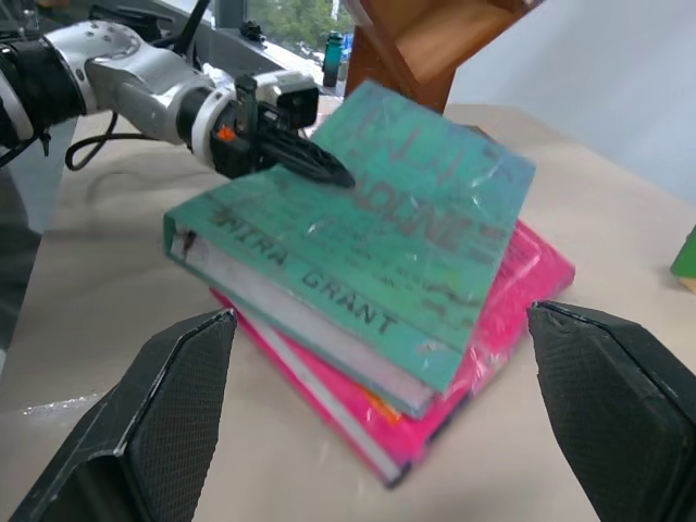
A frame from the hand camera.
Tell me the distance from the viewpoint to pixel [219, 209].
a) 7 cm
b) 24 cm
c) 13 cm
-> b
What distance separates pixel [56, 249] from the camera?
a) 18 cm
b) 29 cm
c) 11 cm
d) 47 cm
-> b
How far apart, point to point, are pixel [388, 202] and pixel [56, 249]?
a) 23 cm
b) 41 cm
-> a
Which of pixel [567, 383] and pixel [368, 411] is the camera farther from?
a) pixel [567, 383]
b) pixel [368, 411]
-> b
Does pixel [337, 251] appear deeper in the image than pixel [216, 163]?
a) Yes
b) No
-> b
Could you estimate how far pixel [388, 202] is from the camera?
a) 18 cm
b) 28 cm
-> b
